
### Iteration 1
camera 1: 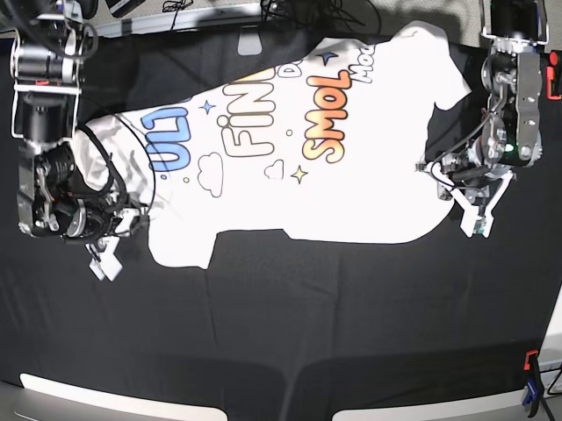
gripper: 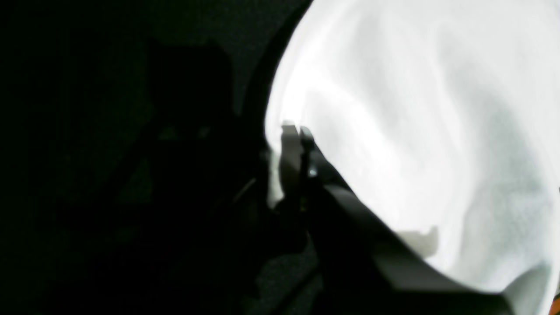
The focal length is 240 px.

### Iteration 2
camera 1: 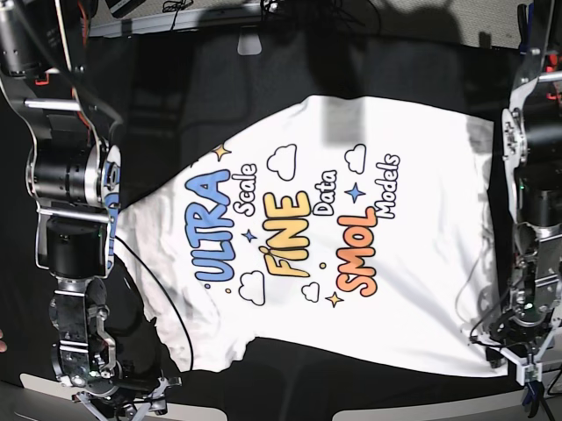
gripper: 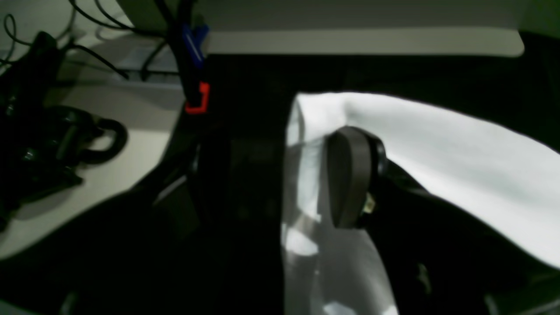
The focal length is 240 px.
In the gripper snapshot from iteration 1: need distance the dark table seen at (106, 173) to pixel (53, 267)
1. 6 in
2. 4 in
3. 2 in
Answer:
3. 2 in
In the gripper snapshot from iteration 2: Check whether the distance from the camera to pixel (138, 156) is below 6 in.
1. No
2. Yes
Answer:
1. No
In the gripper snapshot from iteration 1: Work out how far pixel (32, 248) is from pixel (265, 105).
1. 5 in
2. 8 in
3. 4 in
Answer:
1. 5 in
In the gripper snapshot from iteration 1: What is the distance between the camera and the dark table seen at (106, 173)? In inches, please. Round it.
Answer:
5 in.
